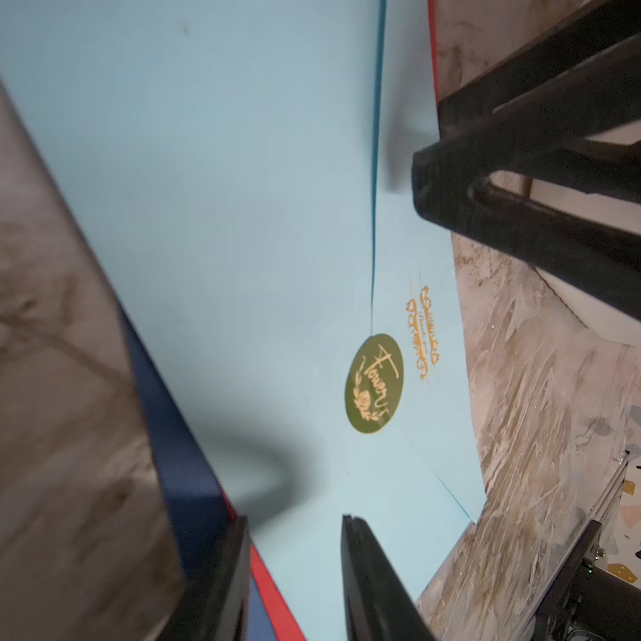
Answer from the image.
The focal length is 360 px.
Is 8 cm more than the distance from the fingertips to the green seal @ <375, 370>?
Yes.

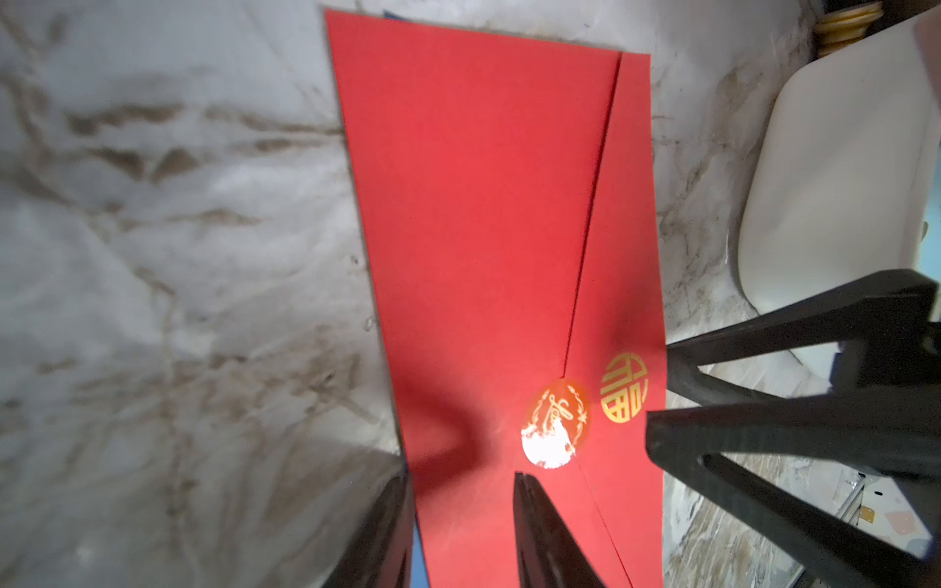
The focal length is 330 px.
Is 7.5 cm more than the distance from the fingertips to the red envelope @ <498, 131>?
No.

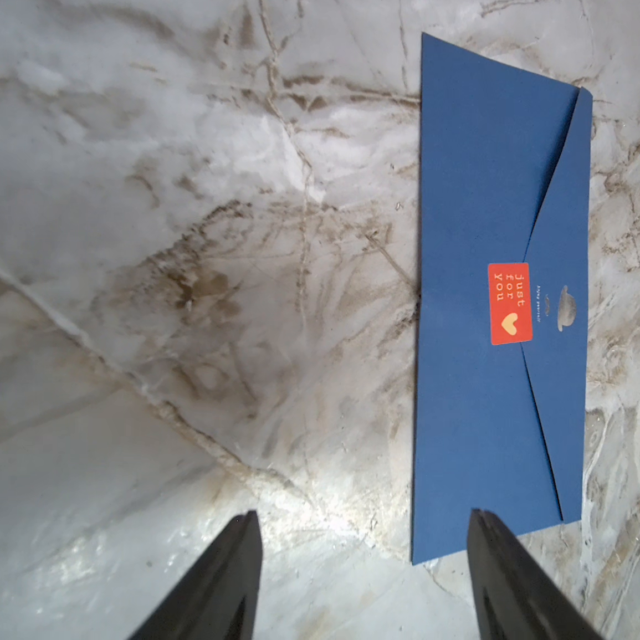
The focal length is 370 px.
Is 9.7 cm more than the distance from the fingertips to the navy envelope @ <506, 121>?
No.

